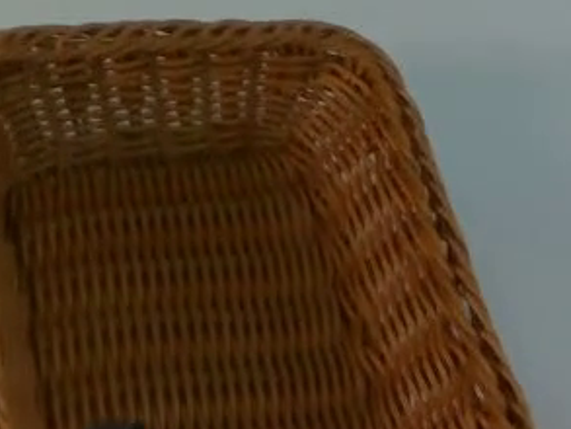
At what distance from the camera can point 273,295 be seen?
0.481m

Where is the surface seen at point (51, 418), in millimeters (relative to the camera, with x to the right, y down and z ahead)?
(-84, 74, 430)

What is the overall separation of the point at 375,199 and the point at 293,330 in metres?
0.062

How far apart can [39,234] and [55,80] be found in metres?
0.062

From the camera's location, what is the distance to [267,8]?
59.0 centimetres

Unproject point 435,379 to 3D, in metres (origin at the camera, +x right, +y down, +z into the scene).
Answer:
(0.054, 0.060, 0.446)

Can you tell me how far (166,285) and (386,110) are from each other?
4.46 inches

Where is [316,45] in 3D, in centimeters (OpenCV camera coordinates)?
(1.3, -6.9, 49.0)

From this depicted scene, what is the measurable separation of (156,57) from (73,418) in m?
0.145

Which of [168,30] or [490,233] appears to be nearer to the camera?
[168,30]

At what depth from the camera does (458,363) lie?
438 mm

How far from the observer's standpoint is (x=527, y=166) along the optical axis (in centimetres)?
57.4

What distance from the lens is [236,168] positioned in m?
0.513

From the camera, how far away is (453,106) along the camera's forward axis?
58.4 cm

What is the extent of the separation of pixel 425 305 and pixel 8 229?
0.539ft

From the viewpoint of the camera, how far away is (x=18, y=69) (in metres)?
0.452

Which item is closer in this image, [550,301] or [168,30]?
[168,30]

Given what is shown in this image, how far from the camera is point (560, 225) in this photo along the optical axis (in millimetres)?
559

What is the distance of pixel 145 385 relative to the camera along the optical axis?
0.444 meters

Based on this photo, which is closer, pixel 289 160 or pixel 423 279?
pixel 423 279

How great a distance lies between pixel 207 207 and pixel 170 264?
0.033 meters
